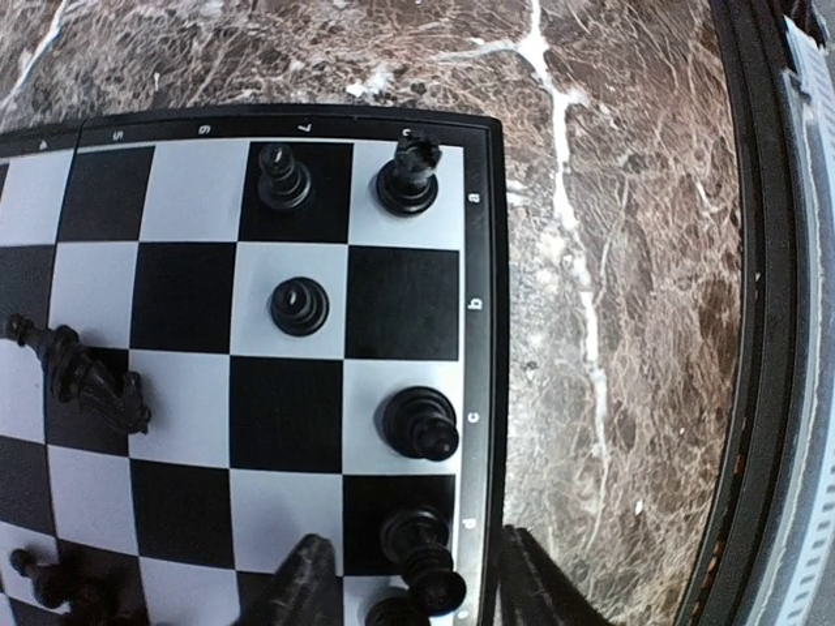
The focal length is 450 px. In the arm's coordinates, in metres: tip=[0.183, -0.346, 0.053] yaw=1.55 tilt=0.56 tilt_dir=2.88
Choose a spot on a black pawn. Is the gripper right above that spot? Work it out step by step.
Black pawn: pixel (419, 416)
Spot straight below the gripper: (409, 532)
Gap right in the image ~ 0.003 m
Gap up in the image ~ 0.031 m
Image right, in the arm's axes = (cos(yaw), sin(yaw)) = (cos(1.55), sin(1.55)) = (0.021, 1.000)
Image up, in the arm's axes = (-sin(yaw), cos(yaw)) = (-1.000, 0.021)
Move = gap right * image right + gap up * image up = 0.003 * (0.021, 1.000) + 0.031 * (-1.000, 0.021) = (-0.031, 0.004) m
Goal = tip + move = (0.183, -0.346) + (-0.031, 0.004) = (0.152, -0.342) m
Distance to move = sqrt((-0.031)**2 + 0.004**2) = 0.031 m
Lined up (within 0.02 m)? 0.031 >= 0.02, so no
